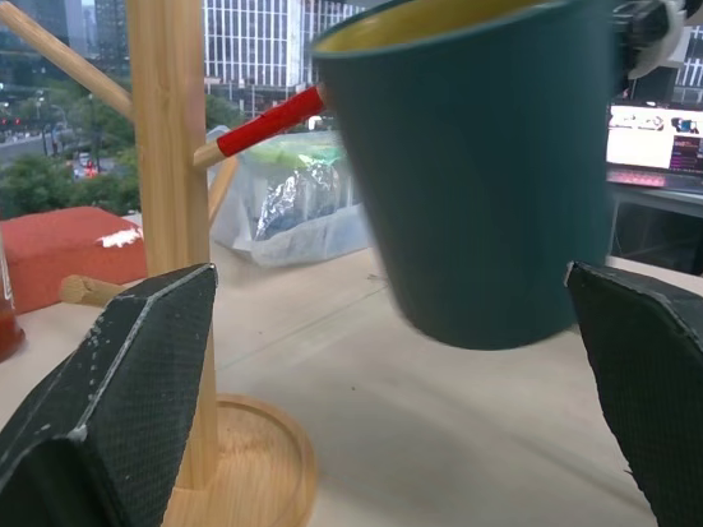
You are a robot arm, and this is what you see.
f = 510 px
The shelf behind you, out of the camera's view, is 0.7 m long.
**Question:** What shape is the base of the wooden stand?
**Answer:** The base of the wooden stand is round, like a flat disc.

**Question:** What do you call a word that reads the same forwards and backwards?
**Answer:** A palindrome.

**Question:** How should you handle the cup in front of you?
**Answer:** Grip it gently and steadily.

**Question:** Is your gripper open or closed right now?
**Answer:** It's open.

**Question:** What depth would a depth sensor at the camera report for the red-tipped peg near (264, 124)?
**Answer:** 0.184 metres.

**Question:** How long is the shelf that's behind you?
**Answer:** The shelf behind me is 0.7 m long.

